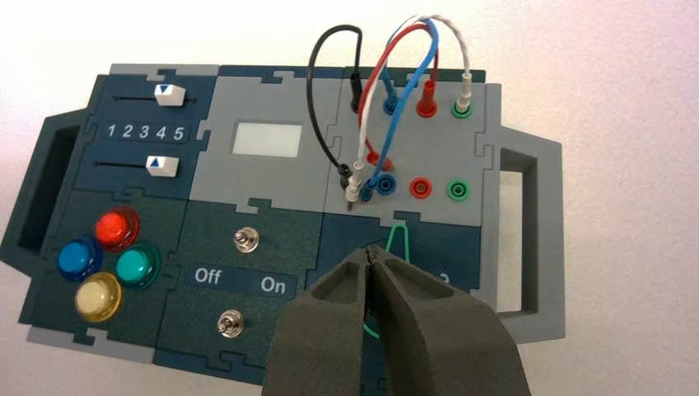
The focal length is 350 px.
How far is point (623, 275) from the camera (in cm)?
27.4
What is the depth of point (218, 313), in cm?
22.6
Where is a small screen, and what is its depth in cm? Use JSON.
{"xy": [267, 139], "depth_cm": 25.4}
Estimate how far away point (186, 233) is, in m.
0.244
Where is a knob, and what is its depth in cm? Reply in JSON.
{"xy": [398, 237], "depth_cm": 22.0}
